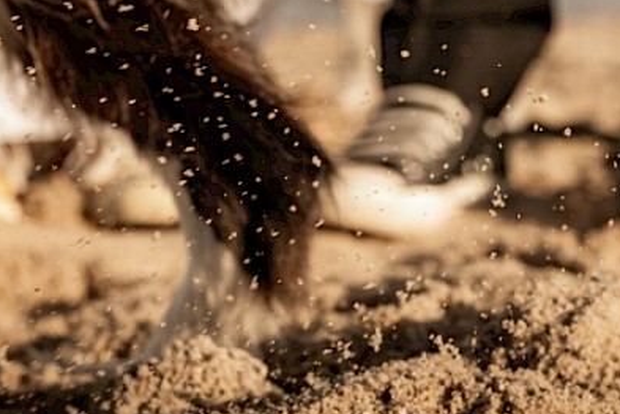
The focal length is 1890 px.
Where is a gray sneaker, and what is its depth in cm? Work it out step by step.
Location: (412, 166)
Edges: (327, 223), (481, 116)
Span in pixels = √((481 - 327)² + (223 - 116)²) = 188 px
Real span ≈ 17.0 cm
Distance from the camera = focal length · real span / span in pixels = 1890 · 17.0 / 188 = 170.9 cm
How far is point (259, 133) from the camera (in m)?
1.44
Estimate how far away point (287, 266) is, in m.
1.46
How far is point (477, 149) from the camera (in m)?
1.77
